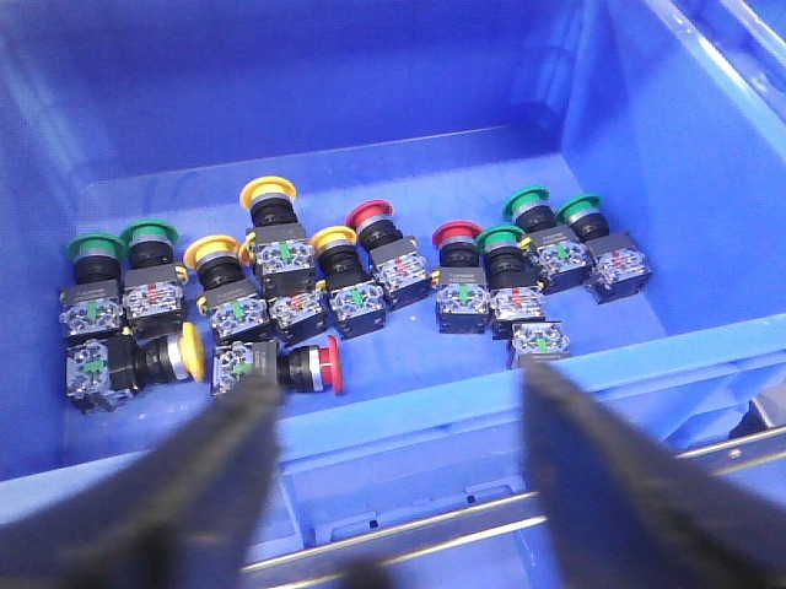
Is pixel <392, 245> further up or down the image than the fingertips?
up
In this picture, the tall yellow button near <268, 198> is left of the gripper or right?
left
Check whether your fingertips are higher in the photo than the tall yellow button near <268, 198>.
no
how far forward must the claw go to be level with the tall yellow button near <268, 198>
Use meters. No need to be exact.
0.30
